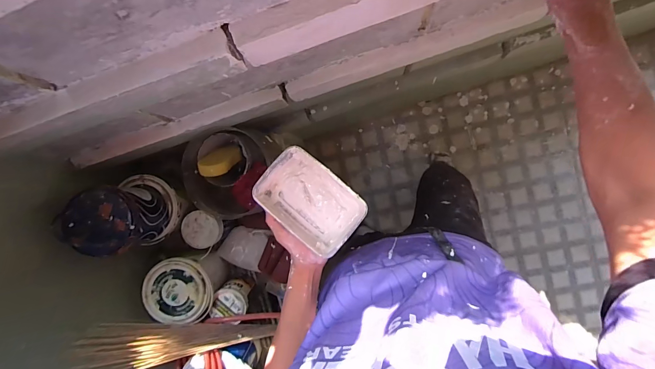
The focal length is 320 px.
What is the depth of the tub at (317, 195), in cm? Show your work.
Edges: (268, 166), (350, 236)
Real size ≈ 17.8 cm
Size in the image = √((350 - 268)² + (236 - 166)²) = 108 px
Depth = focal length × real size / size in the image = 320 × 17.8 / 108 = 52.7 cm
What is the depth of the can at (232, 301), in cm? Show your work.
Edges: (212, 307), (248, 306)
Real size ≈ 10.7 cm
Size in the image = √((248 - 212)² + (307 - 306)²) = 36 px
Depth = focal length × real size / size in the image = 320 × 10.7 / 36 = 95.1 cm
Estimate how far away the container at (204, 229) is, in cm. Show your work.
Edges: (180, 229), (223, 229)
Real size ≈ 11.9 cm
Size in the image = 223 - 180 = 43 px
Depth = focal length × real size / size in the image = 320 × 11.9 / 43 = 88.6 cm
